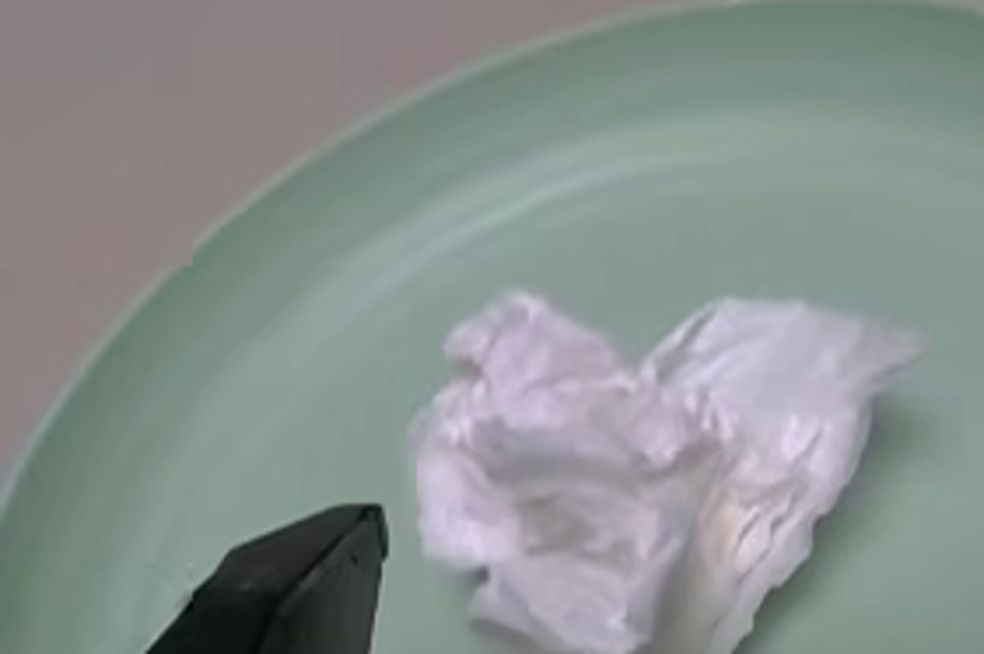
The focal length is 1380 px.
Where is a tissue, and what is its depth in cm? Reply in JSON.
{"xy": [621, 501], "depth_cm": 16.5}
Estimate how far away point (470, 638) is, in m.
0.188
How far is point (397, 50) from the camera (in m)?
0.300
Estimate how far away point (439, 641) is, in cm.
18.9
